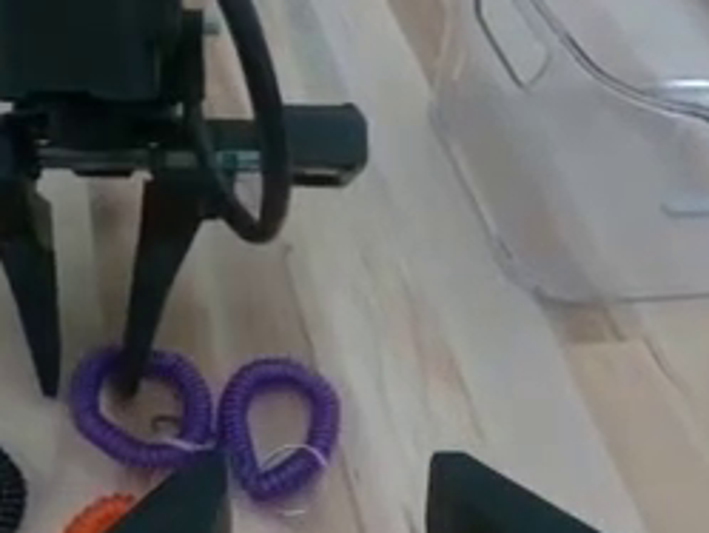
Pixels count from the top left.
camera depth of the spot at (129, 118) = 10.9 inches
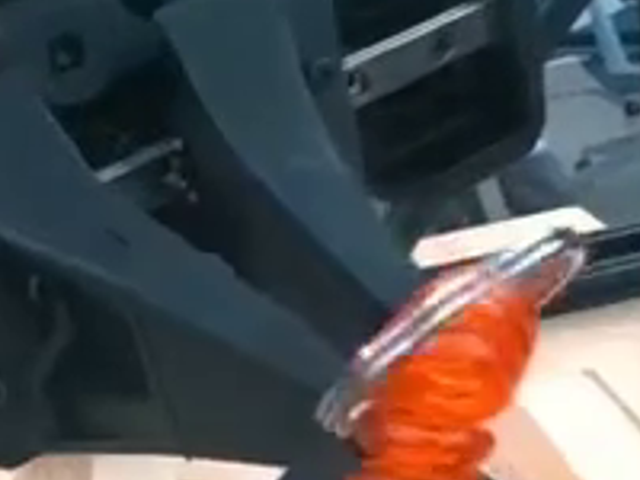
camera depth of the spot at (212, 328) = 5.5 inches
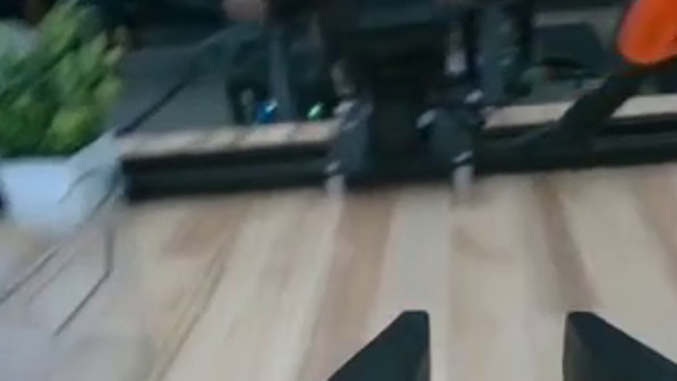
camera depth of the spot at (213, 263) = 21.0 inches
